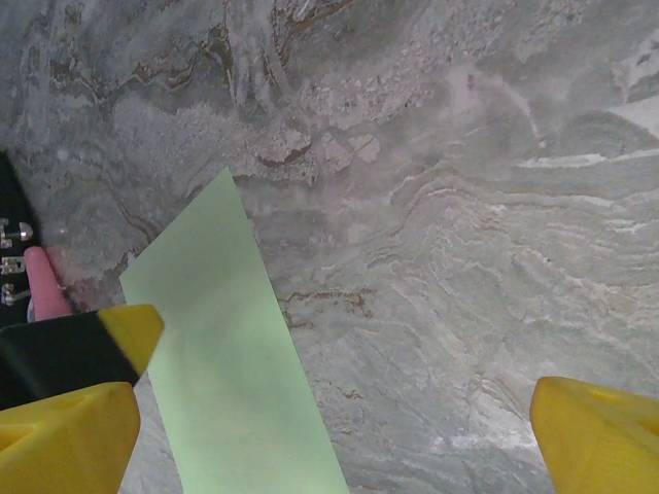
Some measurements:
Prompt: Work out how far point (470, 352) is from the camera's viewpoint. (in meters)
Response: 0.156

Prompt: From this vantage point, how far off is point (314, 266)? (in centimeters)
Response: 20.5

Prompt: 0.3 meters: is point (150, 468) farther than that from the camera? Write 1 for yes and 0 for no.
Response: 1

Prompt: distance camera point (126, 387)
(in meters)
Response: 0.090

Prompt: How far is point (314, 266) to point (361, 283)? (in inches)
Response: 1.2

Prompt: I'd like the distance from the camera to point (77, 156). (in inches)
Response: 15.6

